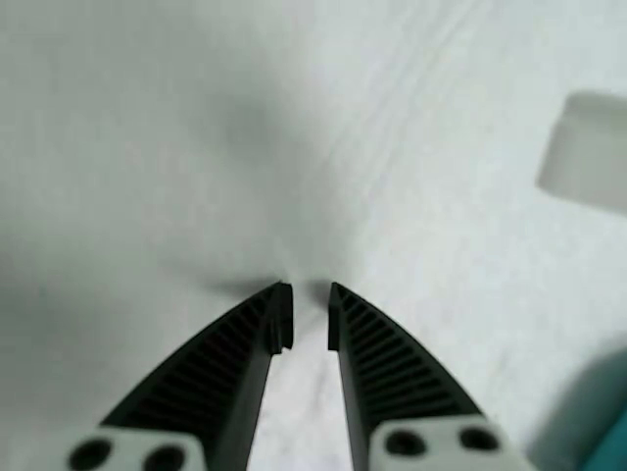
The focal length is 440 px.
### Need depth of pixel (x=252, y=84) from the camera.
Maybe 126 millimeters.

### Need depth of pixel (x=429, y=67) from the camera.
Maybe 132 millimeters.

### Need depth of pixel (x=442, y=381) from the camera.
Maybe 92 millimeters.

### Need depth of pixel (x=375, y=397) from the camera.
Maybe 88 millimeters.

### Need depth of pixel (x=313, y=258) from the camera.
Maybe 145 millimeters.

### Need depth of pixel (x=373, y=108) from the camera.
Maybe 133 millimeters.

